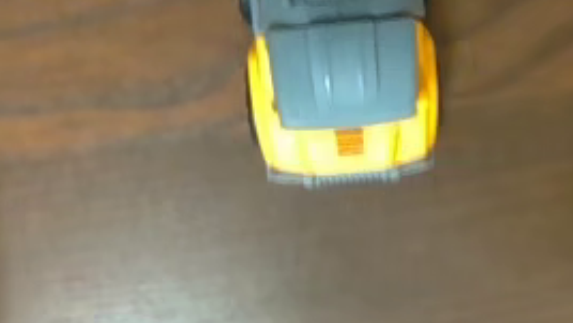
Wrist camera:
The surface at (274, 268) to the surface at (567, 309), how far? about 108 millimeters
The surface at (537, 242) is how far from the surface at (150, 277)? about 143 millimeters
Quick one: depth of the surface at (398, 294)? about 258 millimeters
